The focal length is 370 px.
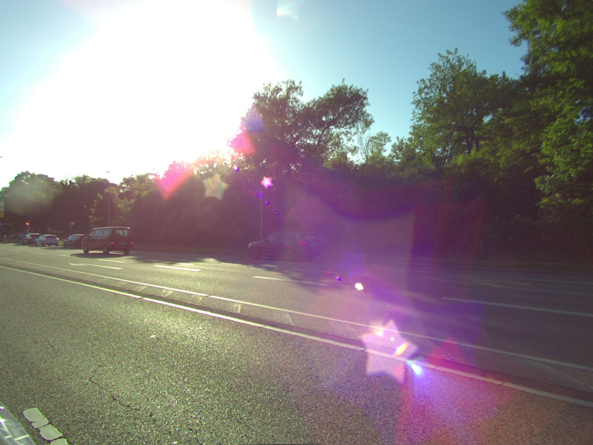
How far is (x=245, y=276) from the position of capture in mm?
12037

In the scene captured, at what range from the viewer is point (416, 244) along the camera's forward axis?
2496 cm

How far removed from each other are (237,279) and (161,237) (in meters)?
36.2

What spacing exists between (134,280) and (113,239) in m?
15.9

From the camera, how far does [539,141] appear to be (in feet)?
82.9

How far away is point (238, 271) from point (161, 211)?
40.6 meters

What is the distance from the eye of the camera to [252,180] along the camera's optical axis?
4130cm

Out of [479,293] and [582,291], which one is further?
[582,291]

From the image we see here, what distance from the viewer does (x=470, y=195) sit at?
2807 cm

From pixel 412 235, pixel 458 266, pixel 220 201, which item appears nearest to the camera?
pixel 458 266

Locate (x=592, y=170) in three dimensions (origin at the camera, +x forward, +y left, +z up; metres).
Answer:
(20.69, -16.14, 2.76)

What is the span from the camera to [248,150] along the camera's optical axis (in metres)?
34.3

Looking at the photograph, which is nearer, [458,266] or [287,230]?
[458,266]

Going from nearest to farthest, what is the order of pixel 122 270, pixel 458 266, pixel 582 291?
pixel 582 291
pixel 122 270
pixel 458 266

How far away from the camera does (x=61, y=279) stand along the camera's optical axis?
11777mm

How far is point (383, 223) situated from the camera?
2664 cm

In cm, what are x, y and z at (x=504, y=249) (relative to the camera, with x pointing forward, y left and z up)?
(2212, -1223, -151)

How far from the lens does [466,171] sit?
30026mm

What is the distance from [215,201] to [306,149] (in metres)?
11.4

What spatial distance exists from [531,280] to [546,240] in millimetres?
12104

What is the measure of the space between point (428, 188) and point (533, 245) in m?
7.30

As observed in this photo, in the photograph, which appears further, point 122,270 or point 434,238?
point 434,238

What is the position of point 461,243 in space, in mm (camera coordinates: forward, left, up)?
(23087, -10110, -1269)
